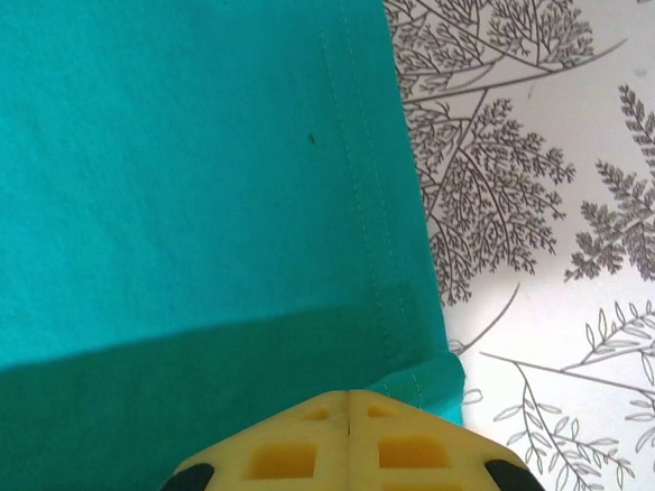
[request] Is point (177, 5) or is point (294, 417) the farther one from the camera?
A) point (294, 417)
B) point (177, 5)
[reply] B
[request] If I drew a straight line from point (90, 487) to point (21, 392), how long would it be?
A) 3.4 cm
B) 6.3 cm
[reply] A
[request] Between point (177, 5) and point (477, 333), what's the distance?
A) 7.8 cm
B) 12.0 cm
[reply] B
[request] Please report the distance between the lens and point (90, 487).
A) 33.4 cm
B) 12.9 cm
C) 20.8 cm
D) 53.6 cm
[reply] B
[request] Find the distance between point (294, 417) and point (505, 176).
A) 8.4 cm
B) 12.8 cm
[reply] A
[request] i need the depth for point (1, 56)
A) 22.8 cm
B) 11.6 cm
[reply] B
[request] Tell me the distance from the viewpoint to point (477, 333).
A) 7.2 cm
B) 12.3 cm
C) 4.3 cm
[reply] B
[request] Report the depth value at point (505, 176).
A) 24.4 cm
B) 8.3 cm
C) 17.0 cm
D) 11.9 cm
[reply] D
